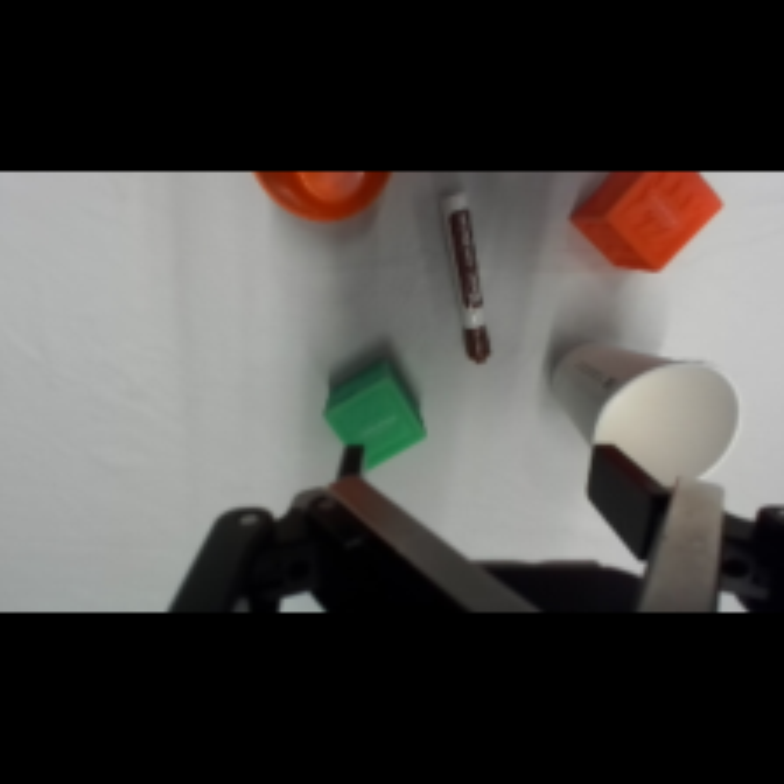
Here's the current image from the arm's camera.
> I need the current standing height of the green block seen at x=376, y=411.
Approx. 4.9 centimetres
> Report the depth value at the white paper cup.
Approx. 29.0 centimetres
